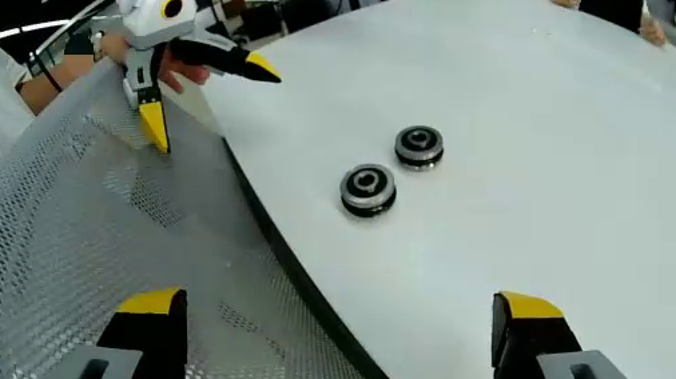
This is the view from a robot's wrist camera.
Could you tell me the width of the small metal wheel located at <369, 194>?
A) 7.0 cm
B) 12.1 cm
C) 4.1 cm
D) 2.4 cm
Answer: C
